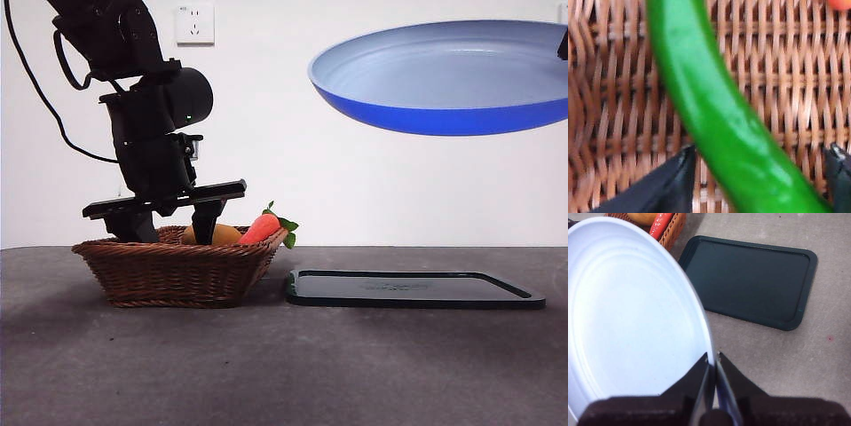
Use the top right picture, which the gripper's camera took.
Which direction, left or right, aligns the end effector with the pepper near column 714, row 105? left
